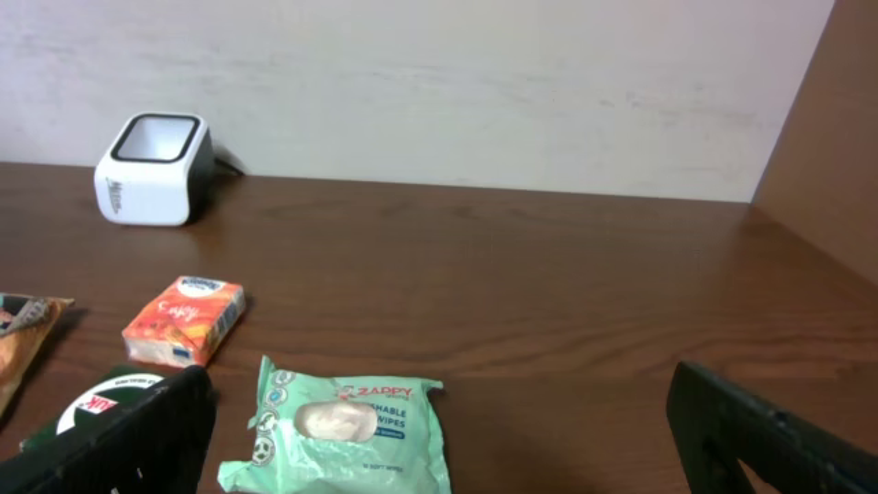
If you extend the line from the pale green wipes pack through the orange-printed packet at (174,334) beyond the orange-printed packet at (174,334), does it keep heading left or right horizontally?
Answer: left
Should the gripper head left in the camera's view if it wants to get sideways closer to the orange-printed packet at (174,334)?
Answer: yes
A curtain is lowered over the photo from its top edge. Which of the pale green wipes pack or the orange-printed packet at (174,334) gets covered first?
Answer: the orange-printed packet
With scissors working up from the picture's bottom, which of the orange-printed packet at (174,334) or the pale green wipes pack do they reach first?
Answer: the pale green wipes pack
